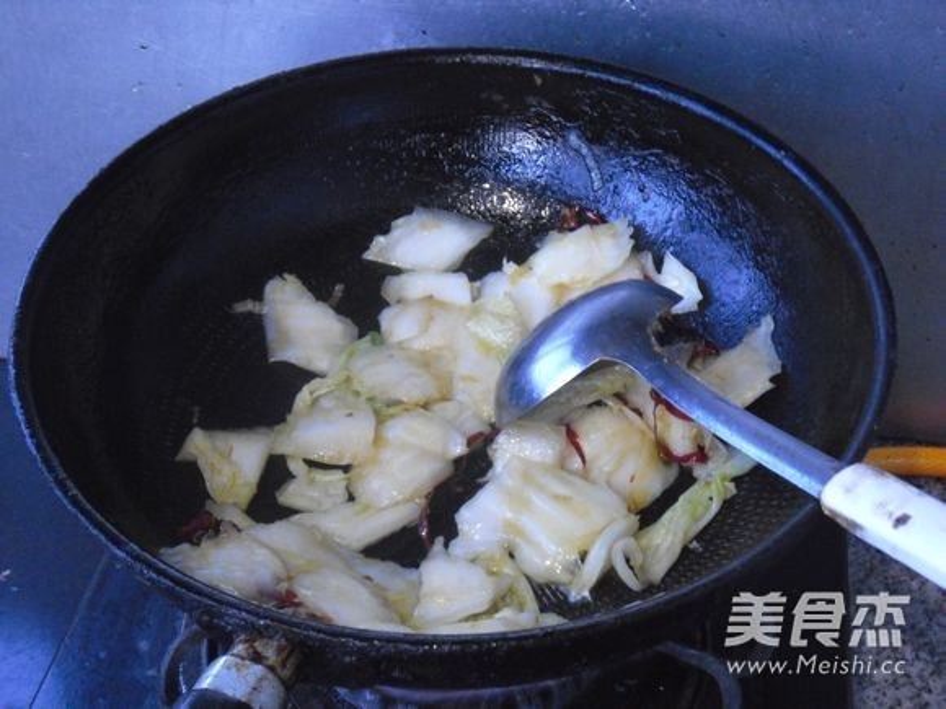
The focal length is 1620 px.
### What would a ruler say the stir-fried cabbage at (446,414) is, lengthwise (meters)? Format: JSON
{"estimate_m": 0.238}

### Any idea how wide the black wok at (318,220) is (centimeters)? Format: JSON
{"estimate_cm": 33.6}

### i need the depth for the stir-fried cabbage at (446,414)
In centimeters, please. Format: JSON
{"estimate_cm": 62.0}

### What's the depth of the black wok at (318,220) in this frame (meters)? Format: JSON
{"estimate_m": 0.680}

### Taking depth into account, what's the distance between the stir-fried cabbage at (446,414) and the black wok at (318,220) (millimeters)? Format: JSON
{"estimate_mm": 113}

